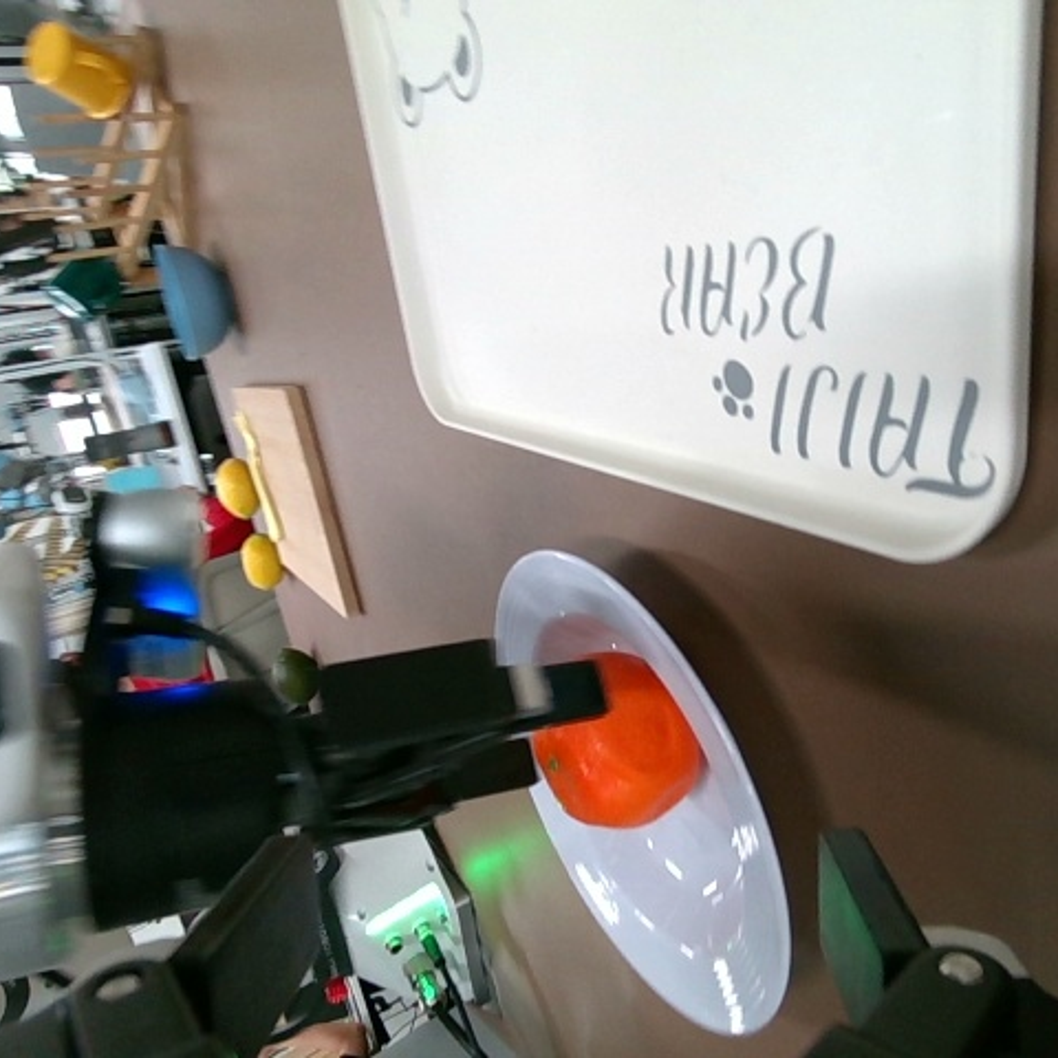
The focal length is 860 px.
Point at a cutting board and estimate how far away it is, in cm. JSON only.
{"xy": [296, 479], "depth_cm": 89.6}
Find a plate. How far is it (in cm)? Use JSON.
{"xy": [682, 891], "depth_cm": 39.7}
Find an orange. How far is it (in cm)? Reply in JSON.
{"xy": [618, 770], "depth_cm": 33.6}
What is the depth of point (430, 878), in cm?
85.5
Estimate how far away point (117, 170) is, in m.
1.06
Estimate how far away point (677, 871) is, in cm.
40.2
